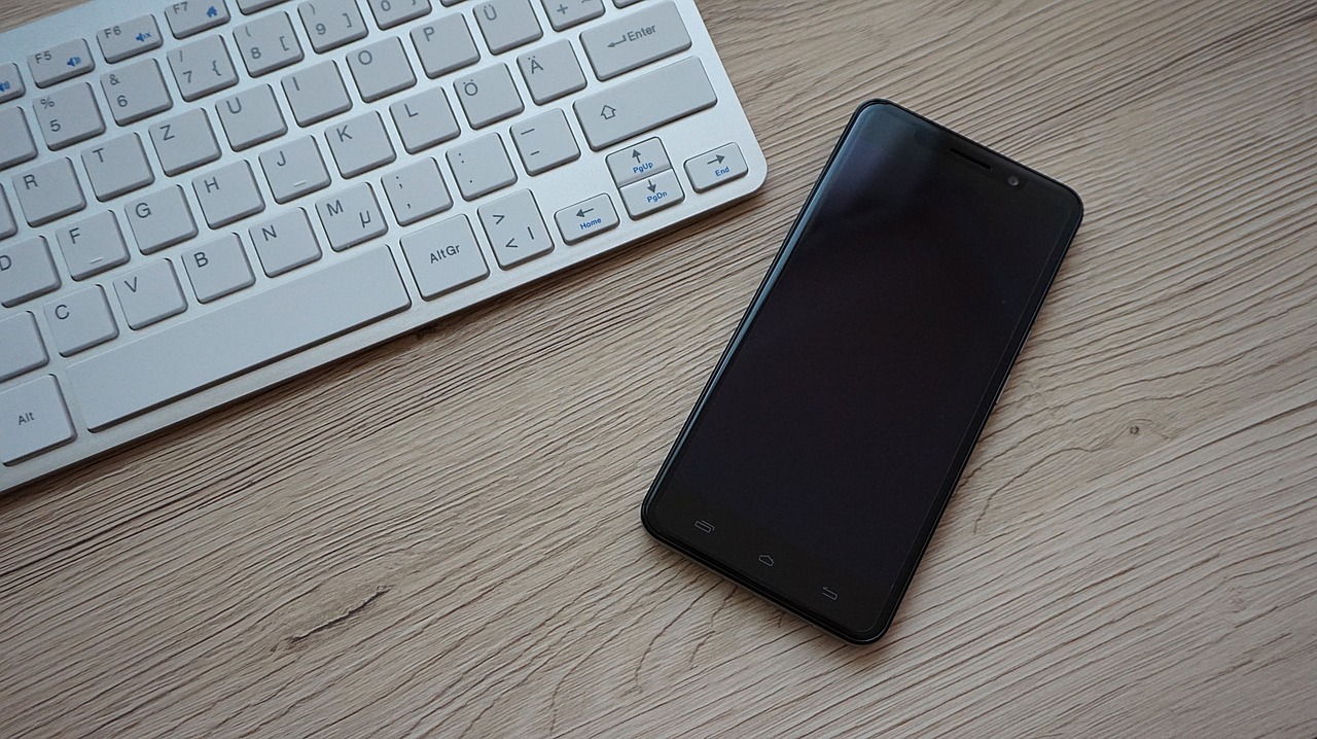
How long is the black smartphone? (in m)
0.141

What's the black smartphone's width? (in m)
0.074

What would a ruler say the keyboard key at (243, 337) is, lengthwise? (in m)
0.094

